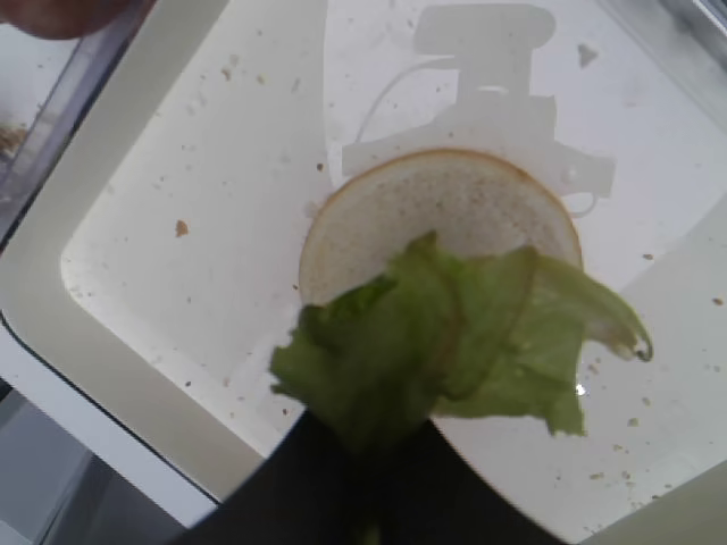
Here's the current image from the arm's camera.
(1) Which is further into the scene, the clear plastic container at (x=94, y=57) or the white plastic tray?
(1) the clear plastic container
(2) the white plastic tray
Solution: 2
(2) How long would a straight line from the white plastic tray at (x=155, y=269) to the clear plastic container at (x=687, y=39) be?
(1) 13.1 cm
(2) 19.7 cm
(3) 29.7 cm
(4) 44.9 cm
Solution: 2
